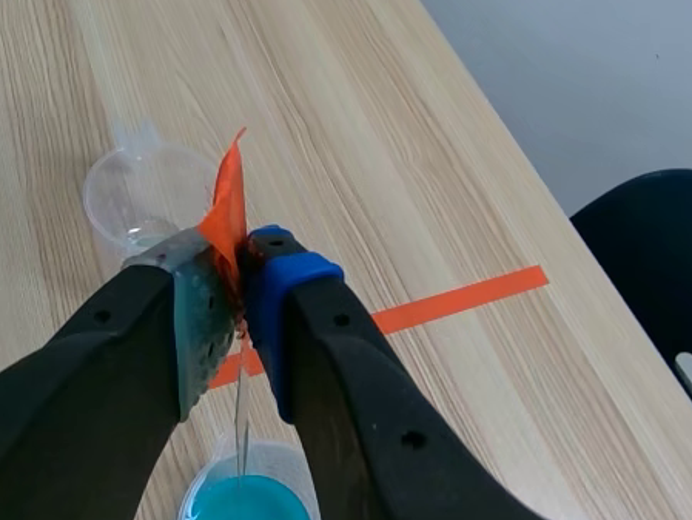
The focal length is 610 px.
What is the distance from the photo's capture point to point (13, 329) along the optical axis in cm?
41.4

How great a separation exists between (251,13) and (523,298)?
0.41 m

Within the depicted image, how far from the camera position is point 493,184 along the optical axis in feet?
1.99

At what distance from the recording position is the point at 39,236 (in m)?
0.45

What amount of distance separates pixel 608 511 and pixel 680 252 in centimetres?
26.6

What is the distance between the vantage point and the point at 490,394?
1.620 ft

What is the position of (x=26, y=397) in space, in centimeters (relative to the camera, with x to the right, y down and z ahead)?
(-3.7, 1.6, 6.7)

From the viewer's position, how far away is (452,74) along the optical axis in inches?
26.41

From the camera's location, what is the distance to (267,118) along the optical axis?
57.2 centimetres

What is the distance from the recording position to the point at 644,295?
2.067 feet

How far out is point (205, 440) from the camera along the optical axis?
1.365 feet

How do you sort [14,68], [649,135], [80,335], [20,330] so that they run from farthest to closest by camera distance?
[649,135]
[14,68]
[20,330]
[80,335]

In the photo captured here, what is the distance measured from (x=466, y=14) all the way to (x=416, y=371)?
690 millimetres

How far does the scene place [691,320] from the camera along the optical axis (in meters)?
0.60

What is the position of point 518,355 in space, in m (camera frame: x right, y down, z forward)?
(0.143, 0.079, 0.518)

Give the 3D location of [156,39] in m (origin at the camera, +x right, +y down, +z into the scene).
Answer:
(-0.191, -0.222, 0.585)

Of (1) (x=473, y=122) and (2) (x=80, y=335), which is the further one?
(1) (x=473, y=122)

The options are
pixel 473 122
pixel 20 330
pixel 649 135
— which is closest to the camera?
pixel 20 330

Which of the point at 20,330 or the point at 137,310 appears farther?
the point at 20,330

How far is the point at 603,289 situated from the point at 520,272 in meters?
0.08

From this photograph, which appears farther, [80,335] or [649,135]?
[649,135]

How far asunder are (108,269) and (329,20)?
1.253 feet

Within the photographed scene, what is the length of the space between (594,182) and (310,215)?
0.83m
